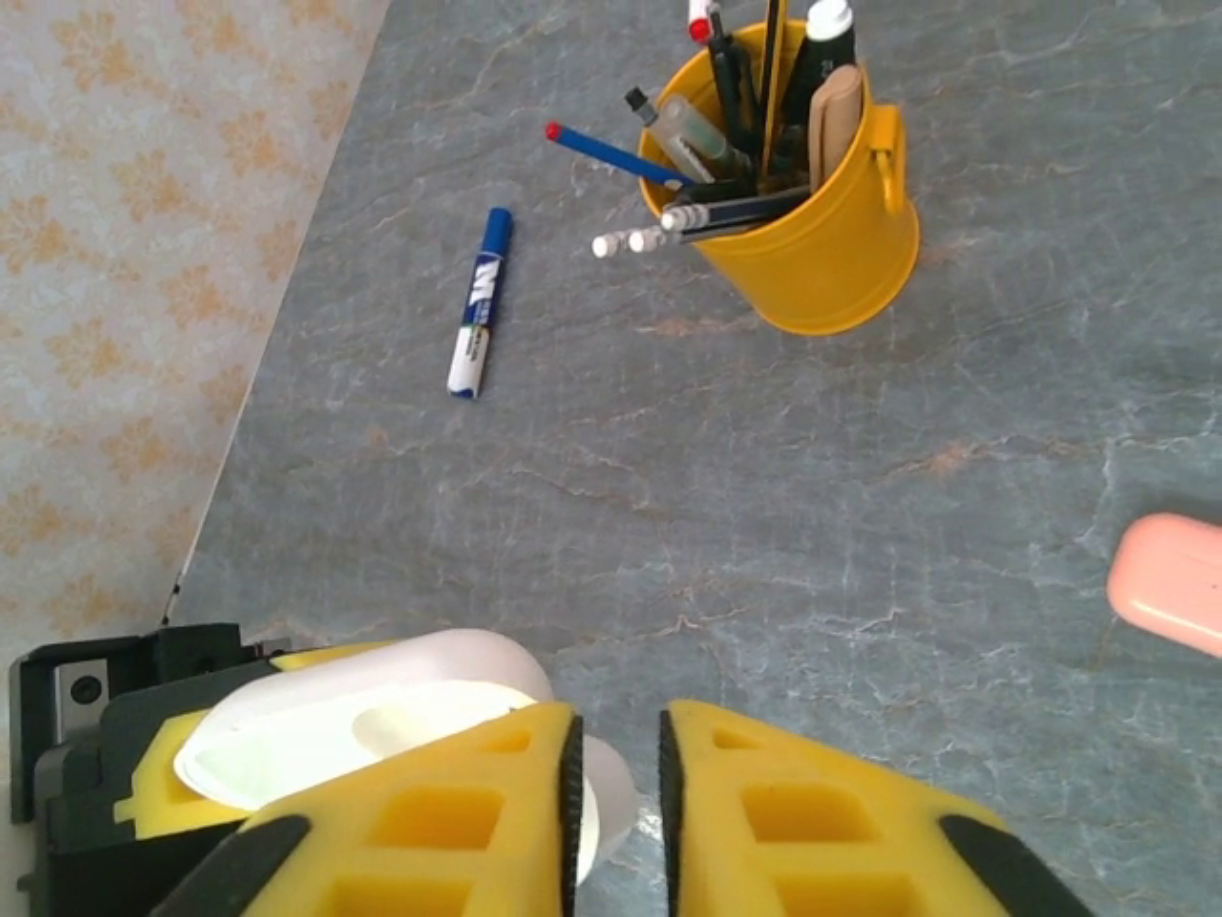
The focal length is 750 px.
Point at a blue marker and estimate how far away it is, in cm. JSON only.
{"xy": [478, 302], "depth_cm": 48.4}
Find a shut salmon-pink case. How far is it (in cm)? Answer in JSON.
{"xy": [1169, 583], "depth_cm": 27.0}
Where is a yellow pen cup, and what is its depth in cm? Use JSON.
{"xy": [812, 220], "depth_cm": 28.0}
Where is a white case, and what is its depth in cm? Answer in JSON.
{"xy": [363, 736], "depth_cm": 10.5}
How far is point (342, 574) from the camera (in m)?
0.525
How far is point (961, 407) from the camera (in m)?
0.338
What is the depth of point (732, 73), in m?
0.302
